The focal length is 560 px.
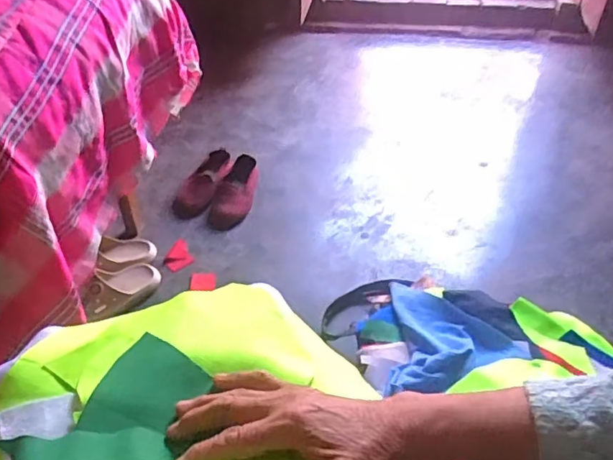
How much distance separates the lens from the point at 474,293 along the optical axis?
1.05m

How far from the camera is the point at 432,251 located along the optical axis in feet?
4.25

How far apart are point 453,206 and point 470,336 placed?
0.49m

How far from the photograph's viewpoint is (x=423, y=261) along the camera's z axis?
1266 millimetres

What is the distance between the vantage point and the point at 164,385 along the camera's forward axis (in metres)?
0.41

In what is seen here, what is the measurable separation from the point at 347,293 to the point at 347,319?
6.0 cm

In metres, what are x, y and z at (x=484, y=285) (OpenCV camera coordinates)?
(0.358, 0.116, 1.204)

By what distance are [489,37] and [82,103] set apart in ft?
6.28

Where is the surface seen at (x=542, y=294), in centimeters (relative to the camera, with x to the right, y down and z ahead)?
(46.4, 13.1, 119.3)

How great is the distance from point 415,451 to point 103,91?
647 mm

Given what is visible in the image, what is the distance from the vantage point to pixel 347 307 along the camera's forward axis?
3.713 feet

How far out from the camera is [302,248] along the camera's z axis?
128.5 cm

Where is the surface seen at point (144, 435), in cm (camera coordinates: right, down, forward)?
(-11.5, 14.6, 38.3)

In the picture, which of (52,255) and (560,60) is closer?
(52,255)

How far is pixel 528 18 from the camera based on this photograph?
2.31m

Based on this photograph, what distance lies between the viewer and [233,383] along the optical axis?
16.41 inches

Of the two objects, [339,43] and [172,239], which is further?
[339,43]

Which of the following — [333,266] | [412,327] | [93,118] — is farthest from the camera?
[333,266]

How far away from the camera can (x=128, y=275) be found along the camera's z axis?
112.6cm

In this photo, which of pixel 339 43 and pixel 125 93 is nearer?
pixel 125 93

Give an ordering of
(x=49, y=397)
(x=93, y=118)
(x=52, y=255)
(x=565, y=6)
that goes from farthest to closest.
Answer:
(x=565, y=6) → (x=93, y=118) → (x=52, y=255) → (x=49, y=397)

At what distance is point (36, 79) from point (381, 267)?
31.39 inches

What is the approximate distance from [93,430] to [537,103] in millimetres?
1783
